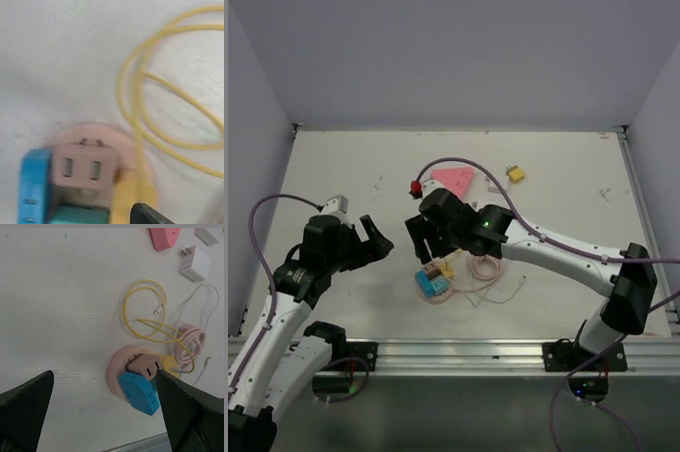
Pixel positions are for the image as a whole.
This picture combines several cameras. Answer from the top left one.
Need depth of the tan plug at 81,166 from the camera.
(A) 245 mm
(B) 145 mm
A
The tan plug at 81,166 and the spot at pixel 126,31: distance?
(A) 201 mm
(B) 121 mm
B
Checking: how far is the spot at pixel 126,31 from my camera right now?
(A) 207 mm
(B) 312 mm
B
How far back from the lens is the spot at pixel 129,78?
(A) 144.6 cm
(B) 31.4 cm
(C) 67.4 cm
B
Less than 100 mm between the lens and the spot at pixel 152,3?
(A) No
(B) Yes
A
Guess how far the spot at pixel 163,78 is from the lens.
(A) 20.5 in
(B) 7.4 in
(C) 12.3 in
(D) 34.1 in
C
